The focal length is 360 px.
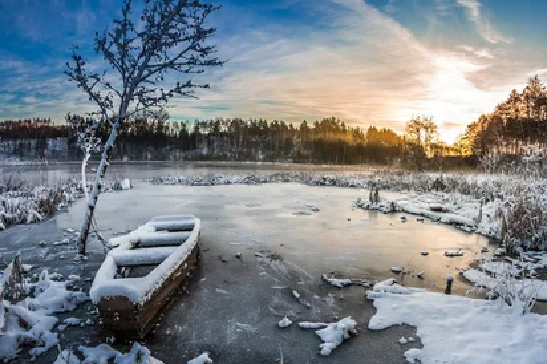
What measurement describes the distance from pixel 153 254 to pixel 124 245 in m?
0.96

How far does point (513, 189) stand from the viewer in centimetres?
1245

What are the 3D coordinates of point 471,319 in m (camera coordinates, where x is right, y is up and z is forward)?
(2.81, -1.95, 4.74)

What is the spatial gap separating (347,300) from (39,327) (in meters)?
4.38

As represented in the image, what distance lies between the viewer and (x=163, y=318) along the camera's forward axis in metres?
5.63

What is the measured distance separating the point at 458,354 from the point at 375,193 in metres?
12.9

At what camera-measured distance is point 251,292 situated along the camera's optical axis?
6520mm

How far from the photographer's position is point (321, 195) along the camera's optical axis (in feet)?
65.7

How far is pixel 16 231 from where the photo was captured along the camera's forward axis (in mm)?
11672

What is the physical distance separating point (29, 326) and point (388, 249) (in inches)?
288

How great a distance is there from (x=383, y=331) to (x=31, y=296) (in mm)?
5580

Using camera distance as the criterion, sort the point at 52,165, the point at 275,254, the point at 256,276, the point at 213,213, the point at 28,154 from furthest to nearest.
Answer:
the point at 28,154, the point at 52,165, the point at 213,213, the point at 275,254, the point at 256,276

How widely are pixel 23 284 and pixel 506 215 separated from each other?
11344 millimetres

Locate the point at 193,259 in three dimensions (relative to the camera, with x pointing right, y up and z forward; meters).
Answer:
(-1.63, -1.63, 7.84)

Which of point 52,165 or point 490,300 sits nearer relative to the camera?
point 490,300

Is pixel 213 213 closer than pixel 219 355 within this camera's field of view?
No

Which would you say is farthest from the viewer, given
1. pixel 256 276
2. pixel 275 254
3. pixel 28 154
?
pixel 28 154

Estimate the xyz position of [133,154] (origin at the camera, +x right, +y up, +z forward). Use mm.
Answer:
(-28131, 5577, 78480)

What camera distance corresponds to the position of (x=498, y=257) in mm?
8057

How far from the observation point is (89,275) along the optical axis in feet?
24.6

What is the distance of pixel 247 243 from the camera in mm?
9802

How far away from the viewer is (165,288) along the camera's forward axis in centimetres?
573

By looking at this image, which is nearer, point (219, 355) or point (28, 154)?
point (219, 355)
